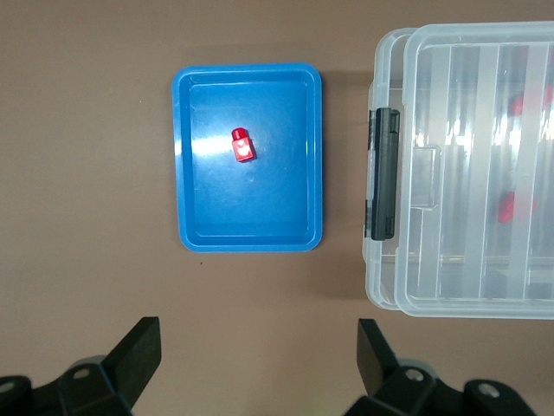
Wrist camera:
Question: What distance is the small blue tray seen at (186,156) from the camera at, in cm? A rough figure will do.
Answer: 62 cm

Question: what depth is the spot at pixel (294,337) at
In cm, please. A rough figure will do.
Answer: 67 cm

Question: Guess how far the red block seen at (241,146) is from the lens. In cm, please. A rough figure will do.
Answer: 60 cm

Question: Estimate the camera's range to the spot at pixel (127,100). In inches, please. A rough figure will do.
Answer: 24 in

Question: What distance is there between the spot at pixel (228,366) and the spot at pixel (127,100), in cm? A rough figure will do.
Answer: 55 cm

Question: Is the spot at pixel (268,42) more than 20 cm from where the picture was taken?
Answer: yes

